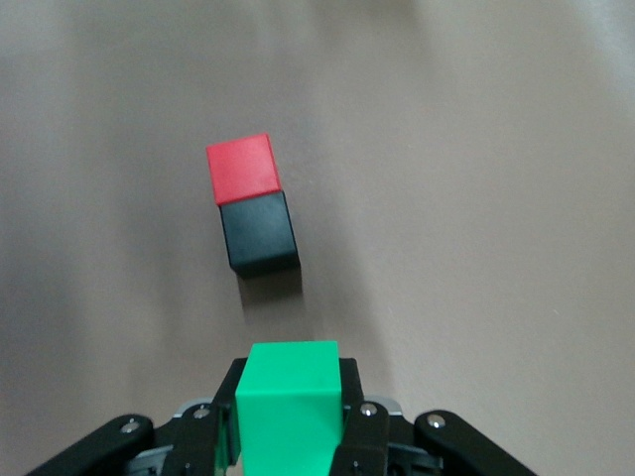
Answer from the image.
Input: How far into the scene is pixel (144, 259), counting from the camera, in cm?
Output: 22.5 centimetres.
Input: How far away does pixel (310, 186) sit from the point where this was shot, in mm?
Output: 237 millimetres.
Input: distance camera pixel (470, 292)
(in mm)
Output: 220 millimetres.
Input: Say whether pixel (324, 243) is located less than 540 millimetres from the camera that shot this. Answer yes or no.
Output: Yes.
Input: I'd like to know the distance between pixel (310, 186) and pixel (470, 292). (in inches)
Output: 4.5 inches.
